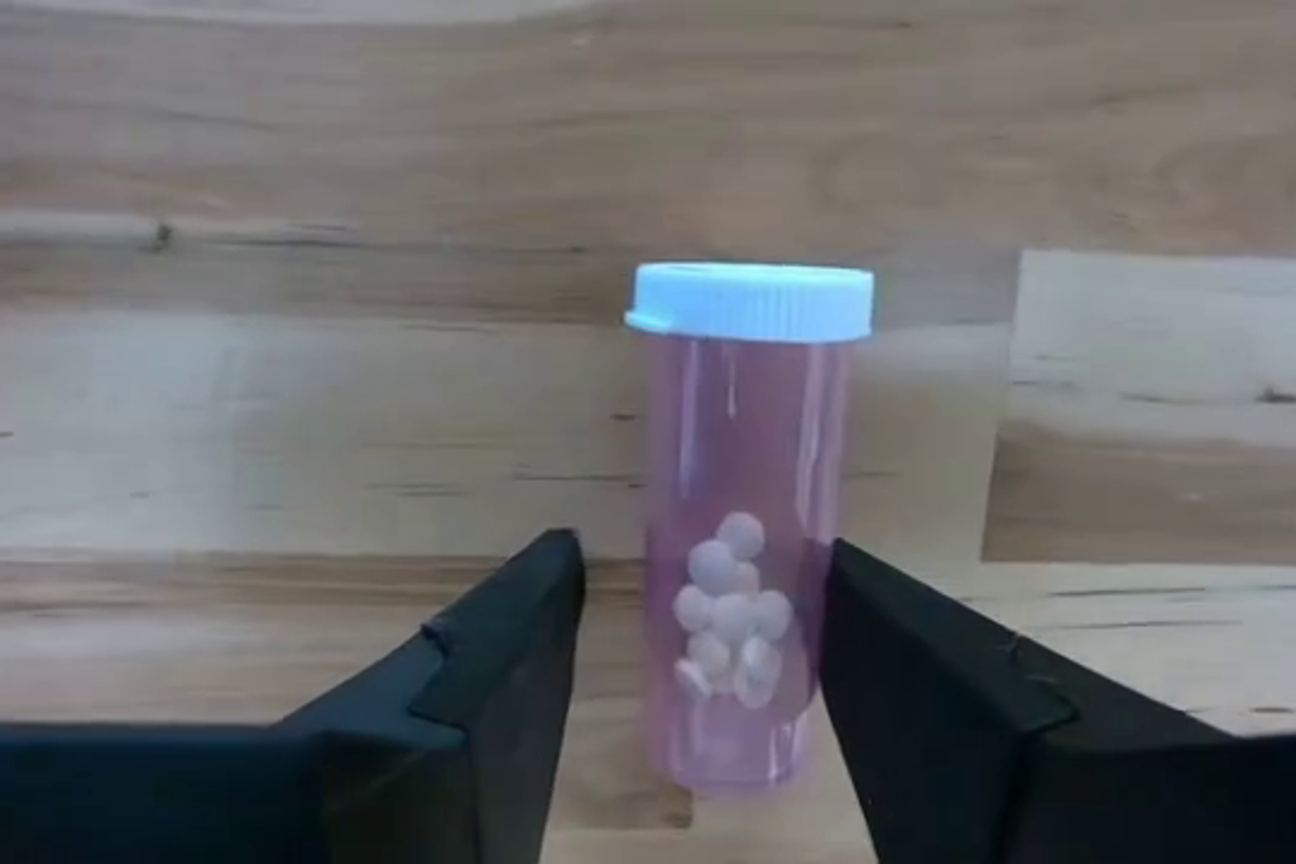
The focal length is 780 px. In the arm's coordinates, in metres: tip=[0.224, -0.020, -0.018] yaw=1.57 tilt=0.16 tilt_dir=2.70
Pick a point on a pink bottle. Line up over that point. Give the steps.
Pink bottle: pixel (742, 534)
Where the gripper would land: (705, 574)
Gap right in the image ≈ 0.001 m
Gap up in the image ≈ 0.012 m
Image right, in the arm's axes = (cos(yaw), sin(yaw)) = (cos(1.57), sin(1.57)) = (0.001, 1.000)
Image up, in the arm's axes = (-sin(yaw), cos(yaw)) = (-1.000, 0.001)
Move = gap right × image right + gap up × image up = 0.001 × (0.001, 1.000) + 0.012 × (-1.000, 0.001) = (-0.012, 0.001) m
Goal = tip + move = (0.224, -0.020) + (-0.012, 0.001) = (0.212, -0.019) m
Length of the move = √((-0.012)² + 0.001²) = 0.012 m
Lined up to begin with (within 0.02 m)? 0.012 < 0.02, so yes
